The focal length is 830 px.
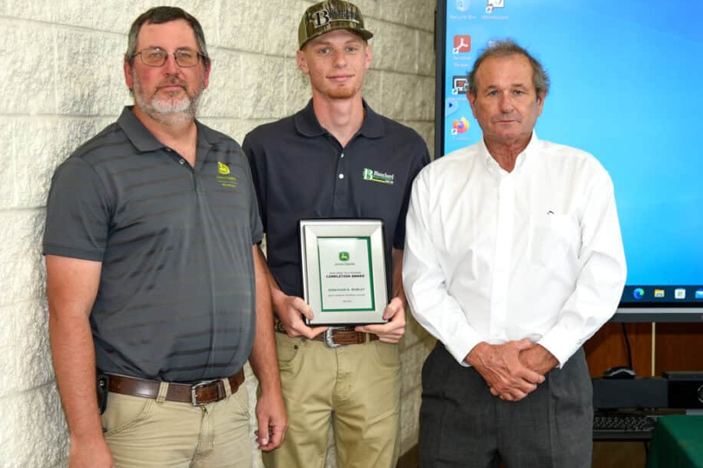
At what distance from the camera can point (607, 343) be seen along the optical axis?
154 inches

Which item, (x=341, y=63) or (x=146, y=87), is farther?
(x=341, y=63)

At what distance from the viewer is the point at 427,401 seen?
88.4 inches

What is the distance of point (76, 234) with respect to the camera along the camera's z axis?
1638mm

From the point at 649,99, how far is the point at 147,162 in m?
1.85

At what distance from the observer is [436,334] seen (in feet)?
6.99

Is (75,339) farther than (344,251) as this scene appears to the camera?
No

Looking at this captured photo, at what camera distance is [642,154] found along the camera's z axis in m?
2.87

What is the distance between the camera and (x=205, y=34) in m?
2.39

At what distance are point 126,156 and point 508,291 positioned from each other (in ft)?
3.25

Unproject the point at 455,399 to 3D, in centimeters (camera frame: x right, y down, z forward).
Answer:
(27, 43, 215)

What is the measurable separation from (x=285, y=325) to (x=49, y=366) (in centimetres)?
65

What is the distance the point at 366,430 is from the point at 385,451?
9 centimetres

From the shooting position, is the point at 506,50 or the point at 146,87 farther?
the point at 506,50

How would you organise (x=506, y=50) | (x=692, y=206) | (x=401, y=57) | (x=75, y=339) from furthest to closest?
1. (x=401, y=57)
2. (x=692, y=206)
3. (x=506, y=50)
4. (x=75, y=339)

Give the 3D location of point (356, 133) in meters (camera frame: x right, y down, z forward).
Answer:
(0.01, -0.28, 2.30)

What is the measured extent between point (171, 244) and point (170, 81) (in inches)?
14.1

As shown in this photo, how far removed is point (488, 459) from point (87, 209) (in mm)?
1191

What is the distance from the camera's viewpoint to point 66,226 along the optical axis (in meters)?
1.64

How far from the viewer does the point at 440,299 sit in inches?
84.7

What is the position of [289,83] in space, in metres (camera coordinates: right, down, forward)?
(-0.22, -0.53, 2.90)

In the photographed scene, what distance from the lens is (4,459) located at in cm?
171

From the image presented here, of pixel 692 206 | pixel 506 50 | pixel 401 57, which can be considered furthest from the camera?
pixel 401 57
